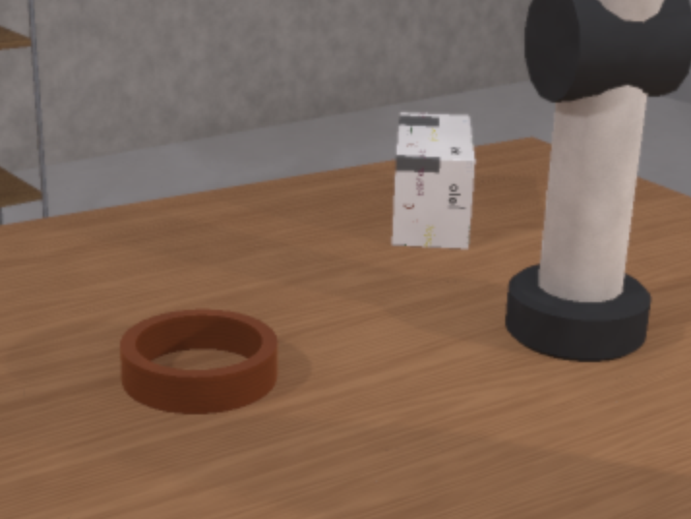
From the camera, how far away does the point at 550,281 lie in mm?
785

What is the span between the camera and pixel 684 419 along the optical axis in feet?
2.328

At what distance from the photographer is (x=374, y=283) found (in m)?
0.885

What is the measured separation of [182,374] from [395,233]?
1.001 feet

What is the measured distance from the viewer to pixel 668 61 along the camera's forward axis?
0.721m

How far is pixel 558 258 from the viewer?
77.6 cm

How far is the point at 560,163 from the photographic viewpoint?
2.484ft

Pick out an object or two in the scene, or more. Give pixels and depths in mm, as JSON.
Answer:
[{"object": "box", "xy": [434, 181], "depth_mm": 935}]

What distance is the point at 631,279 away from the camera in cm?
81.4

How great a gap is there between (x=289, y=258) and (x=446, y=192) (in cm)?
13.1

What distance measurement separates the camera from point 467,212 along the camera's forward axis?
943 millimetres

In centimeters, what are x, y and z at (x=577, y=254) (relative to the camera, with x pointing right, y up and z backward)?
(14.7, 0.3, -76.7)

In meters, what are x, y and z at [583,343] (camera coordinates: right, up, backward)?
(0.151, -0.053, -0.767)
